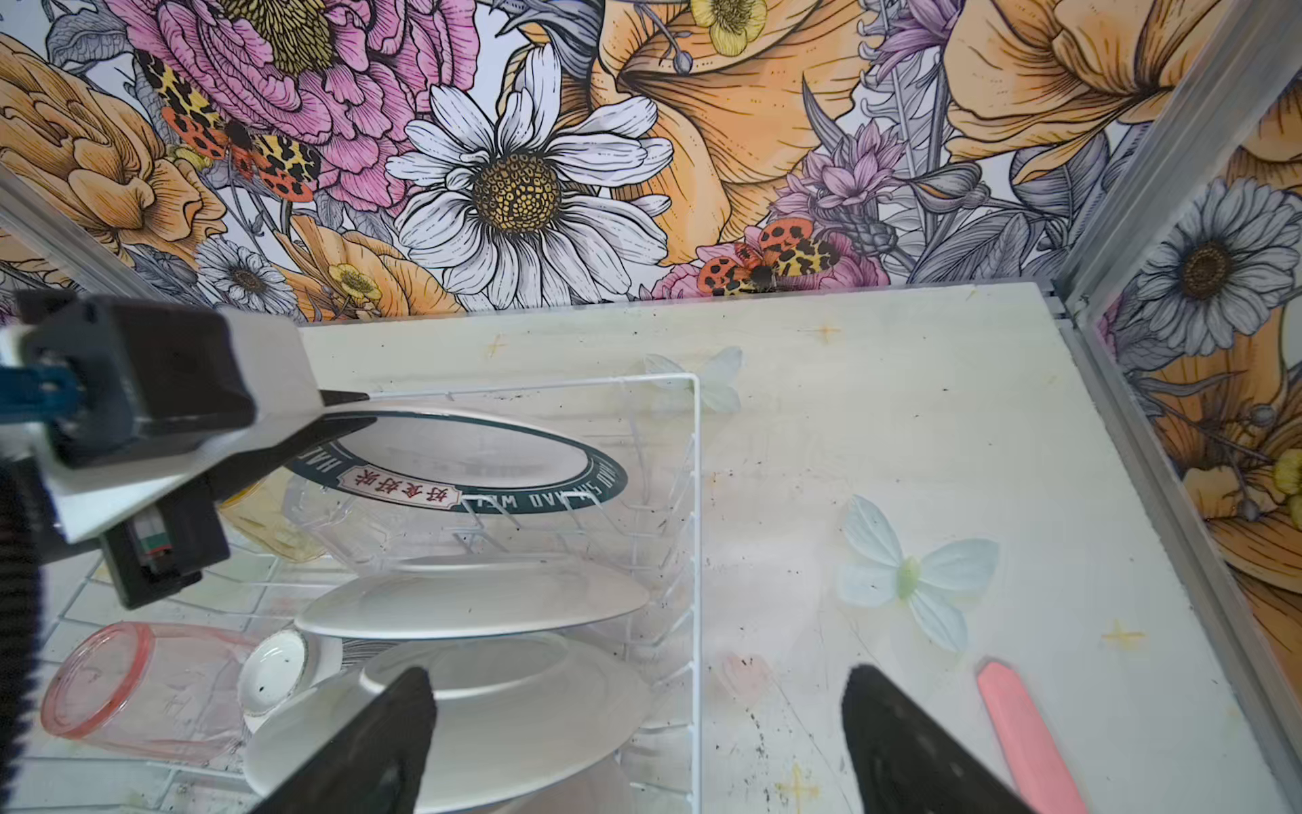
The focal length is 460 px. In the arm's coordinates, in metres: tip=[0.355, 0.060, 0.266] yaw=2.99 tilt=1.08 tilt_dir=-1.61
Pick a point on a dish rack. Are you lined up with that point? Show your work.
Dish rack: at (635, 416)
Going straight down, the gripper lands at: (708, 743)
Error right in the picture ≈ -0.050 m
Error up in the picture ≈ 0.256 m
Picture right, in the arm's axes = (cos(yaw), sin(yaw)) = (cos(2.99), sin(2.99)) = (-0.989, 0.151)
Picture up, in the arm's axes = (-sin(yaw), cos(yaw)) = (-0.151, -0.989)
Move = error right × picture right + error up × picture up = -0.050 × (-0.989, 0.151) + 0.256 × (-0.151, -0.989) = (0.011, -0.261) m
Target = tip + move = (0.355, 0.060) + (0.011, -0.261) = (0.366, -0.201) m
Distance to move = √(0.011² + (-0.261)²) = 0.261 m
Lined up (within 0.02 m)? 0.261 ≥ 0.02, so no
